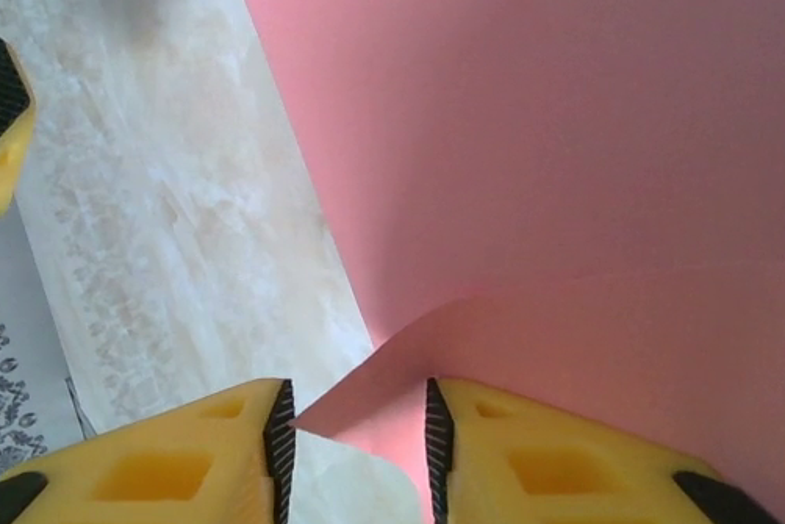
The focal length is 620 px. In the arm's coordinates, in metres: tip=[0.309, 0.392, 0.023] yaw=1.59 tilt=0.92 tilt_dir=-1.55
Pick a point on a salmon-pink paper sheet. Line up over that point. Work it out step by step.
Salmon-pink paper sheet: pixel (557, 19)
Going straight down, the gripper lands at: (380, 397)
Gap right in the picture ≈ 0.016 m
Gap up in the picture ≈ 0.059 m
Picture right, in the arm's axes = (cos(yaw), sin(yaw)) = (cos(1.59), sin(1.59)) = (-0.019, 1.000)
Picture up, in the arm's axes = (-sin(yaw), cos(yaw)) = (-1.000, -0.019)
Move = gap right * picture right + gap up * picture up = 0.016 * (-0.019, 1.000) + 0.059 * (-1.000, -0.019) = (-0.059, 0.015) m
Target = tip + move = (0.309, 0.392) + (-0.059, 0.015) = (0.250, 0.407) m
Distance to move = sqrt((-0.059)^2 + 0.015^2) = 0.061 m
Lined up before moving (within 0.02 m)? 0.061 >= 0.02, so no
